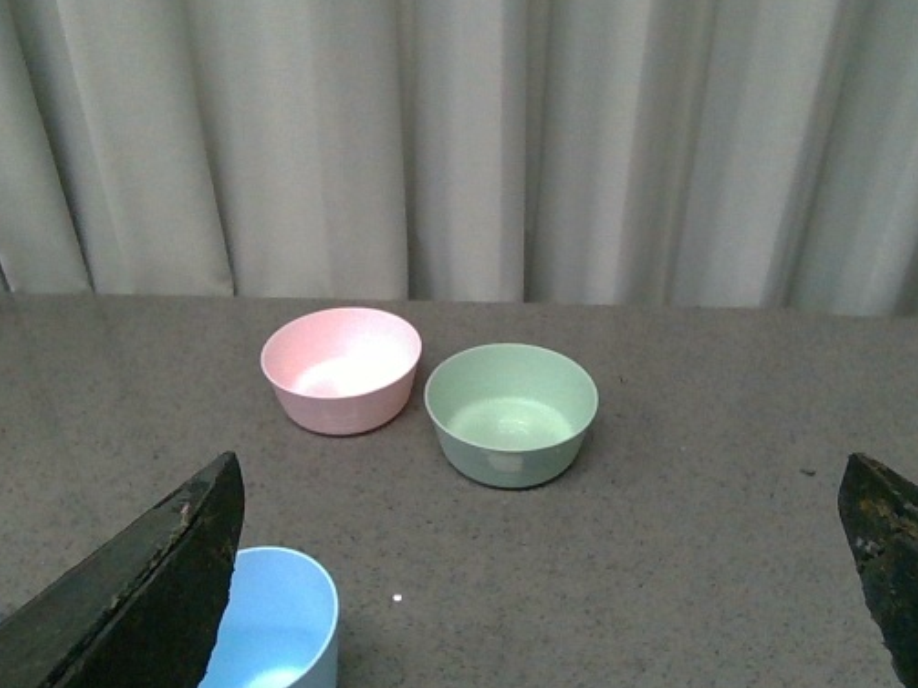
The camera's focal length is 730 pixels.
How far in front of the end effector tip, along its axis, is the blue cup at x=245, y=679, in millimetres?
145 mm
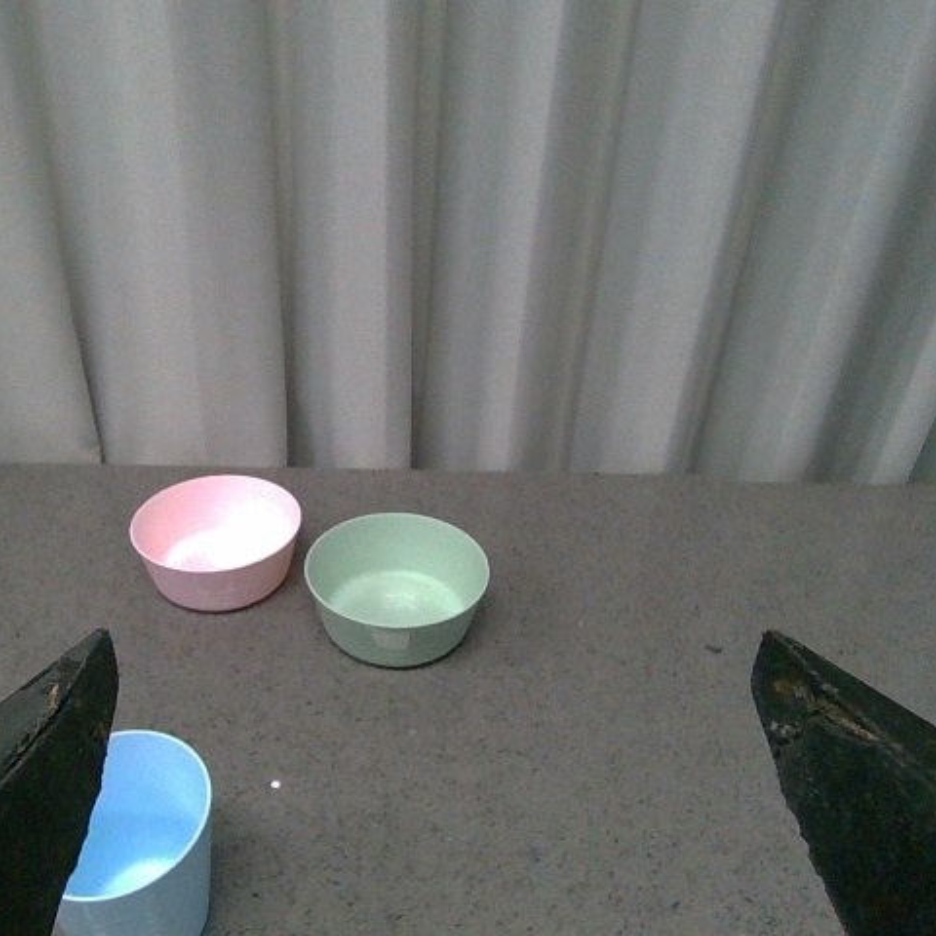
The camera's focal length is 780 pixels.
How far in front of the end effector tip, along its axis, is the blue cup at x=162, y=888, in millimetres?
103 mm
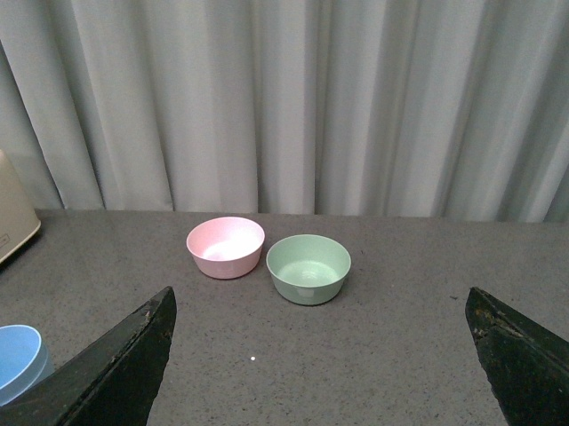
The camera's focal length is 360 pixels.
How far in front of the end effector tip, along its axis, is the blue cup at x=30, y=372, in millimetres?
117 mm
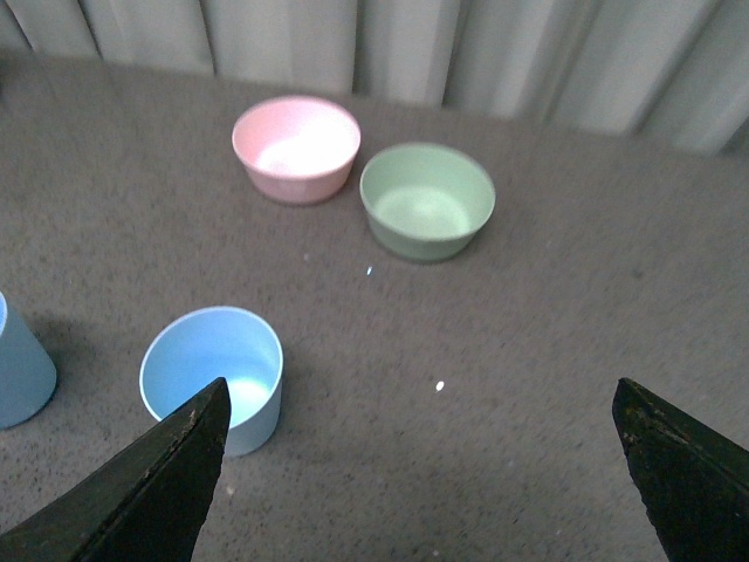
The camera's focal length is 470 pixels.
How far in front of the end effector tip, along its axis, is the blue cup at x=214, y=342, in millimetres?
166 mm
